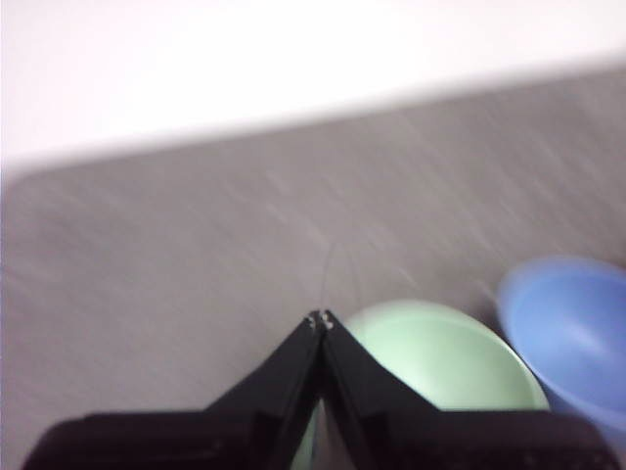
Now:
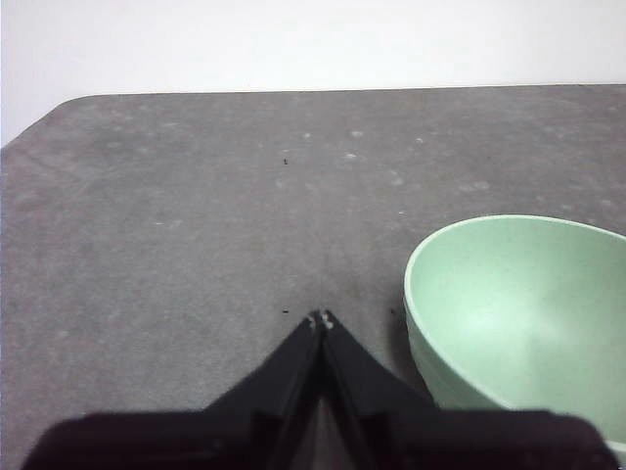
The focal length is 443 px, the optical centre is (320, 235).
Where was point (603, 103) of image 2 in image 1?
[485, 119]
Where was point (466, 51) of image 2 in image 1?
[366, 83]
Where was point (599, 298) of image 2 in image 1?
[456, 357]
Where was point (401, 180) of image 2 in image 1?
[321, 238]
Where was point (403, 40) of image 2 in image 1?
[309, 81]
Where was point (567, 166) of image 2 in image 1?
[452, 203]
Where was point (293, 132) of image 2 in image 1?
[225, 193]
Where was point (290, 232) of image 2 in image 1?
[237, 312]
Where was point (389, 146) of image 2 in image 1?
[309, 199]
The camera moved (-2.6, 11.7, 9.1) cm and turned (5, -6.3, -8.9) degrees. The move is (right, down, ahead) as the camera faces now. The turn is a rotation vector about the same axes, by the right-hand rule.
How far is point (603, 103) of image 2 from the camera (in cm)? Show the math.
Match in image 1: (485, 119)
Lens distortion: small
With the camera's turn undone = (485, 119) rotated by (-5, 6.3, 8.9) degrees = (553, 186)
Shift in y = 186 - 103 = 83 px
Pixels from centre = 186 - 235 = -49 px
Depth = (focal length * move down - pixels from centre * move ahead) / shift = (443 * 11.7 - (-49) * 9.1) / 83 = (5183.1 - (-445.9)) / 83 = 5629 / 83 = 67.8 cm
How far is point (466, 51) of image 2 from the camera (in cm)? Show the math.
Match in image 1: (366, 83)
Lens distortion: small
With the camera's turn undone = (366, 83) rotated by (-5, 6.3, 8.9) degrees = (434, 135)
Shift in y = 135 - 51 = 84 px
Pixels from centre = 135 - 235 = -100 px
Depth = (focal length * move down - pixels from centre * move ahead) / shift = (443 * 11.7 - (-100) * 9.1) / 84 = (5183.1 - (-910)) / 84 = 6093.1 / 84 = 72.5 cm
